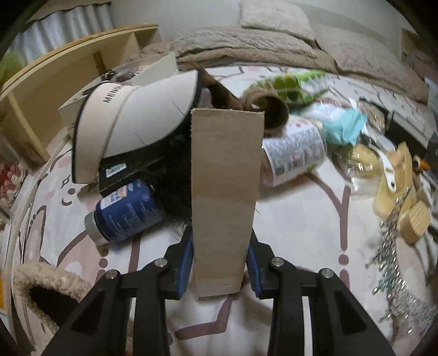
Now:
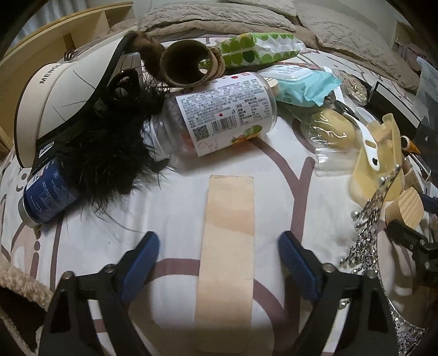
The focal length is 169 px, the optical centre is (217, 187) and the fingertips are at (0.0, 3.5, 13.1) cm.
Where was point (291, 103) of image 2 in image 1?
[332, 141]
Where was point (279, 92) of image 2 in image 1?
[323, 132]
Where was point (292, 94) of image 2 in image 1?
[332, 135]
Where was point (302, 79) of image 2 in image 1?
[339, 120]
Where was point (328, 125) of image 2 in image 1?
[359, 159]
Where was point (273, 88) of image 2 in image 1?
[319, 130]
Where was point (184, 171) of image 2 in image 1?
[259, 198]
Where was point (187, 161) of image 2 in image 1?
[262, 190]
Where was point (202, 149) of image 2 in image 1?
[276, 182]
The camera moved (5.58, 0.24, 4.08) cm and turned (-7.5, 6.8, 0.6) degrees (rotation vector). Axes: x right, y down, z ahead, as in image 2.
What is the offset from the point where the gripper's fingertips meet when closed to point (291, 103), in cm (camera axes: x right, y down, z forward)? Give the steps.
In image 1: (332, 141)
Lens distortion: too large to triangulate
Depth ~ 15.9 cm
Right of the camera ~ 8.4 cm
Down from the camera ~ -9.5 cm
Offset = (right, down, depth) - fingertips = (8.4, -9.5, 15.9) - (0.0, 3.5, 13.1) = (8.4, -13.0, 2.8) cm
Between the fingers? no
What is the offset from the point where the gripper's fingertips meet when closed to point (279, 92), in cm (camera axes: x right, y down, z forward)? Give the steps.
In image 1: (323, 132)
Lens distortion: too large to triangulate
Depth ~ 15.8 cm
Right of the camera ~ 7.0 cm
Down from the camera ~ -10.8 cm
Offset = (right, down, depth) - fingertips = (7.0, -10.8, 15.8) - (0.0, 3.5, 13.1) = (7.0, -14.3, 2.7) cm
Between the fingers? no
